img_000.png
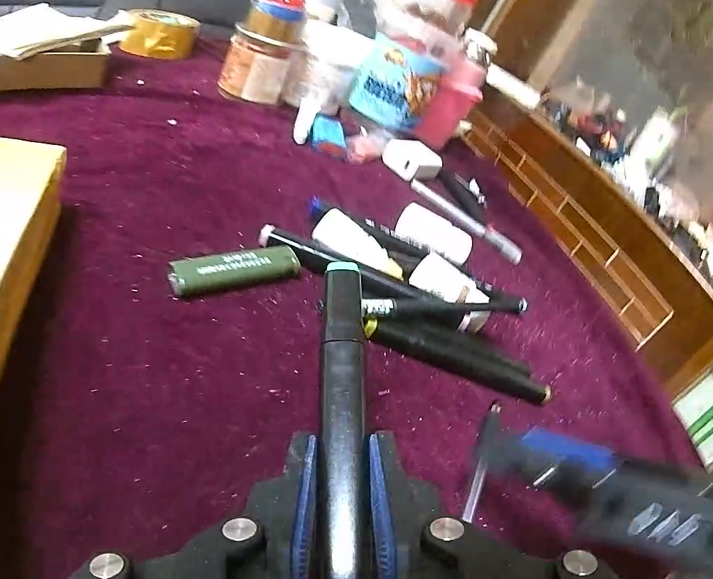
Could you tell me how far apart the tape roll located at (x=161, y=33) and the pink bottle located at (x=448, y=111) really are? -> 15.4 inches
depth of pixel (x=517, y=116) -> 47.3 inches
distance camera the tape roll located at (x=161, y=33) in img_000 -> 17.8 inches
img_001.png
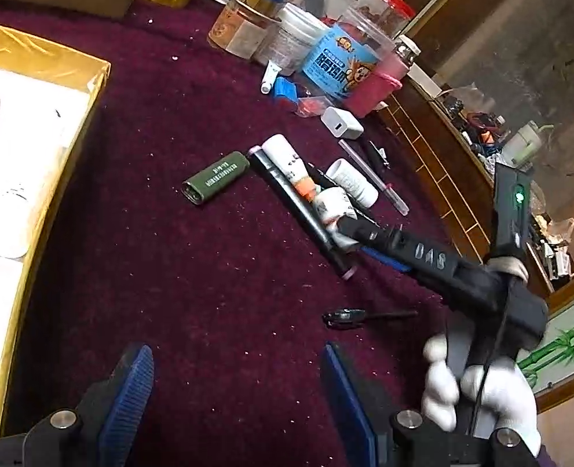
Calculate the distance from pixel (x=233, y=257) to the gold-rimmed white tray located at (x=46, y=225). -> 5.2 inches
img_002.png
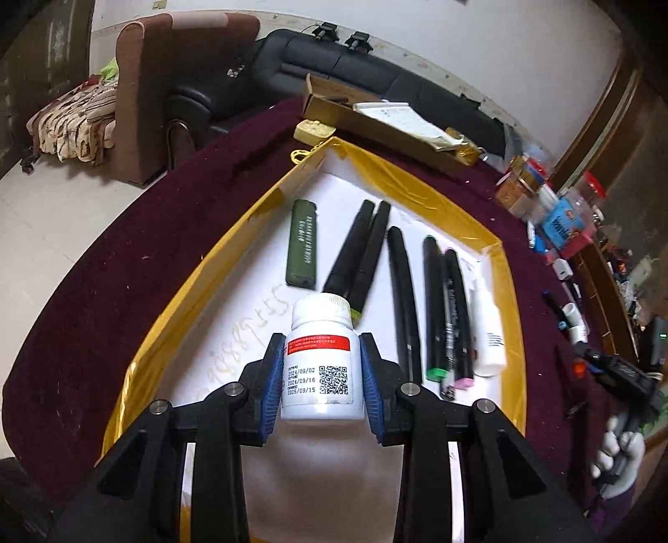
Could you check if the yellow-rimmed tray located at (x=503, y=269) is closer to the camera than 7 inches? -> no
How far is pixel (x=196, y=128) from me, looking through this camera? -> 37.0 inches
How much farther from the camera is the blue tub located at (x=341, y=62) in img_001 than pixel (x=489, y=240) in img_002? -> 10.3 inches
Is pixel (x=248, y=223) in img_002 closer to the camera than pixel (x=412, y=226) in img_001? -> yes
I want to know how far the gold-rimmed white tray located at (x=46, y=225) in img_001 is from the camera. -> 5.2 inches
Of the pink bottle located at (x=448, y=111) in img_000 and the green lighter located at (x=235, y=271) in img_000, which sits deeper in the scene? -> the pink bottle
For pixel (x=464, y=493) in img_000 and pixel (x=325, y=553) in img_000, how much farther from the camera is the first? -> 4.3 inches
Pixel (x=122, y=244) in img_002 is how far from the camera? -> 5.6 inches
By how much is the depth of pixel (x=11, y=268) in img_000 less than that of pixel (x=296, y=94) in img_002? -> 39.3 inches
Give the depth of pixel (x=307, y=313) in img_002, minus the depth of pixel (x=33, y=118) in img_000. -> -6.2 inches
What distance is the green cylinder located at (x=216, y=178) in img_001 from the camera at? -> 10.4 inches
